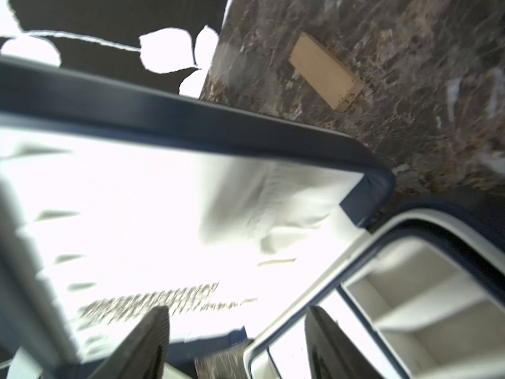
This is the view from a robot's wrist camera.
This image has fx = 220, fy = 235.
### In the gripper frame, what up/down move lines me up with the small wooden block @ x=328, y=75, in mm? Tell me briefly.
Move 86 mm up.

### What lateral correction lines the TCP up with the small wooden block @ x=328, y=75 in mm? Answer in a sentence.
The left-right offset of the small wooden block @ x=328, y=75 with respect to the end effector is 76 mm right.

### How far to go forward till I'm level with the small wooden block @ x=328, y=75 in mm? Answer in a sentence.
Along where the gripper points, the separation between its tips and the small wooden block @ x=328, y=75 is 136 mm.

